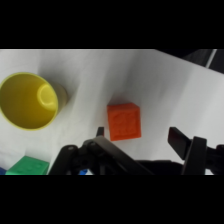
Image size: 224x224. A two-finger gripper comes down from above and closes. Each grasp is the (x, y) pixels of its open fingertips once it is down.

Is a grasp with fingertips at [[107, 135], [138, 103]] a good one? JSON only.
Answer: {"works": true}

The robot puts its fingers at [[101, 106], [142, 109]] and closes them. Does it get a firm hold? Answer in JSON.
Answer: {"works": true}

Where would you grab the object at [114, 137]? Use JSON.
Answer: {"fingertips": [[102, 122], [141, 117]]}

